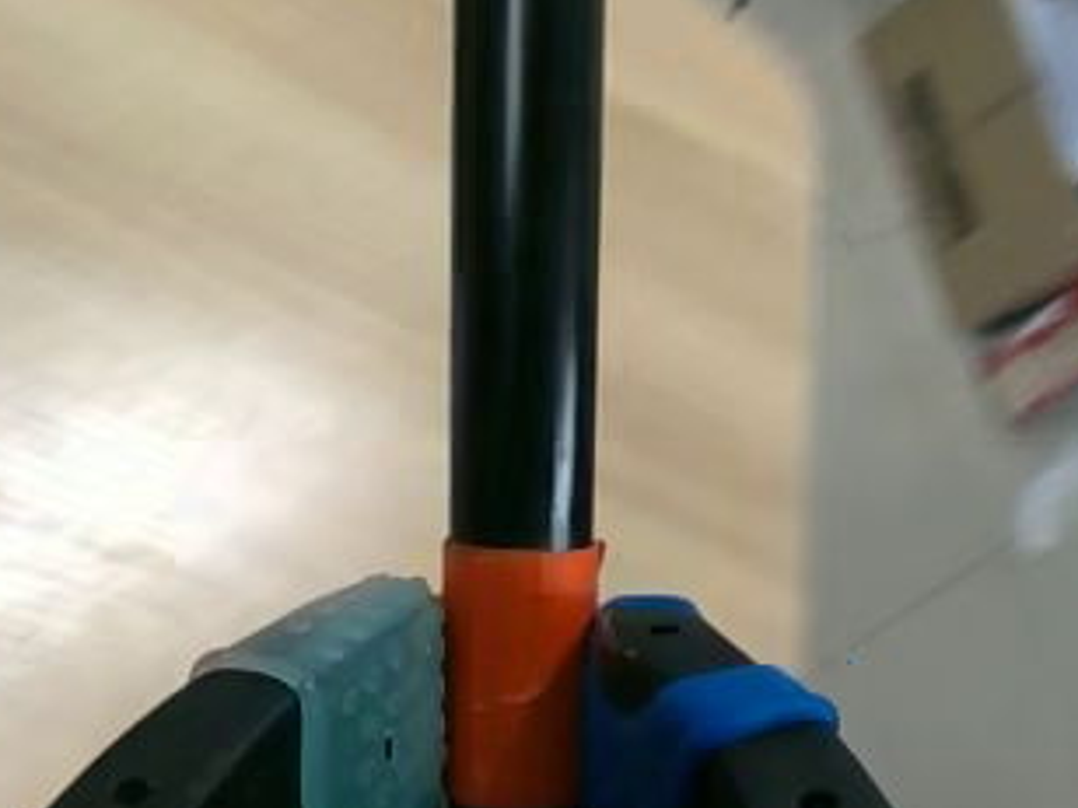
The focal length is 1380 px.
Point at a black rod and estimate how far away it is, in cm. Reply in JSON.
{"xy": [523, 222], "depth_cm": 11.2}
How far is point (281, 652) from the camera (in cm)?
10.2
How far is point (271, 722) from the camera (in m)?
0.09
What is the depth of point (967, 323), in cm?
202.4
